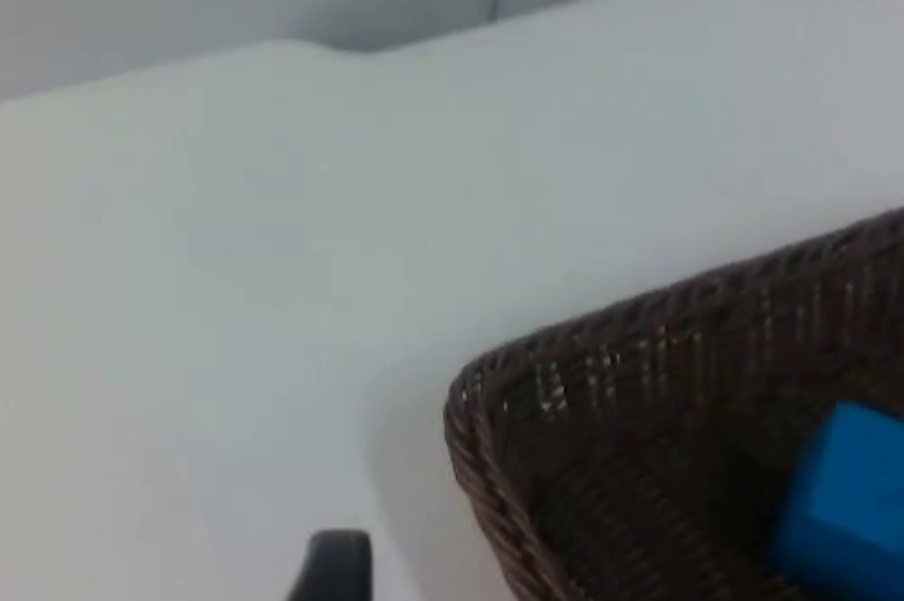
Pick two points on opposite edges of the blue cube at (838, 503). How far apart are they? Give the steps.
True size ≈ 7.2 cm
Edge pixels: (838, 403), (838, 598)
Size in pixels = 598 - 403 = 195 px
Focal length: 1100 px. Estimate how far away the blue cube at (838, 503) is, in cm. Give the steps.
Depth = focal length · true size / size in pixels = 1100 · 7.2 / 195 = 40.6 cm
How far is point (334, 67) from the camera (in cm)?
60.0
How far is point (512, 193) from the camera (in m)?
0.548
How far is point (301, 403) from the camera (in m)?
0.486
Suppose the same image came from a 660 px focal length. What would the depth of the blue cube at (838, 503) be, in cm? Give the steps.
Depth = focal length · true size / size in pixels = 660 · 7.2 / 195 = 24.4 cm
